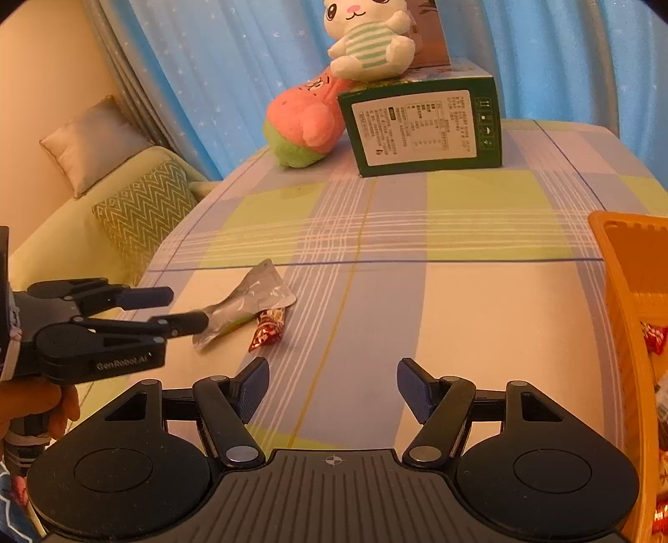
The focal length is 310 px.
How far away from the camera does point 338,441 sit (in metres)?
0.20

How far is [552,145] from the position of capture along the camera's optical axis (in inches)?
14.38

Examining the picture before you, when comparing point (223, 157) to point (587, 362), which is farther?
point (223, 157)

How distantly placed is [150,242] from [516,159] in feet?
3.87

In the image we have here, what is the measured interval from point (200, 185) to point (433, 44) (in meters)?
1.14

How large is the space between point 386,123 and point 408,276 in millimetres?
218

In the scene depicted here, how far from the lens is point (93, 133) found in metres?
0.95

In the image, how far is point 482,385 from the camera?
0.624 feet

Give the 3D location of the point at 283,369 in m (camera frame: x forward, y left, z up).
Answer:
(0.251, 0.040, -0.066)

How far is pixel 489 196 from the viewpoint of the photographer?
320mm

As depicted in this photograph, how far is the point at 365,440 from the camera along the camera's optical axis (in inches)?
7.54

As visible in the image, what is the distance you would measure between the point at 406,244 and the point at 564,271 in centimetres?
16.0

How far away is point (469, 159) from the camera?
36.1 centimetres

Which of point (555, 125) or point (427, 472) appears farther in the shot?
point (555, 125)

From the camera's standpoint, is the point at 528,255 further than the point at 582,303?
Yes

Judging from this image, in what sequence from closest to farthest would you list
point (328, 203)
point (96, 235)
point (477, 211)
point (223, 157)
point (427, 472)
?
point (427, 472) < point (477, 211) < point (328, 203) < point (96, 235) < point (223, 157)

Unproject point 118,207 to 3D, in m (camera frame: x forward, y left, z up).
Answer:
(0.958, 0.809, 0.312)

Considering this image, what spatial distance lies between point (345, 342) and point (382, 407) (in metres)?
0.07

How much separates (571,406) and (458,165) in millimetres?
327

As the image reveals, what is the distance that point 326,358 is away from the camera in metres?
0.25

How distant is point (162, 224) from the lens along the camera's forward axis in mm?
1071

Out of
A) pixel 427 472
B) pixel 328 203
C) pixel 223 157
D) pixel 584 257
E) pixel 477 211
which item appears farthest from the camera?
pixel 223 157

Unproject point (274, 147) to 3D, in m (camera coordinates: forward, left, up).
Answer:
(0.492, 0.098, 0.242)
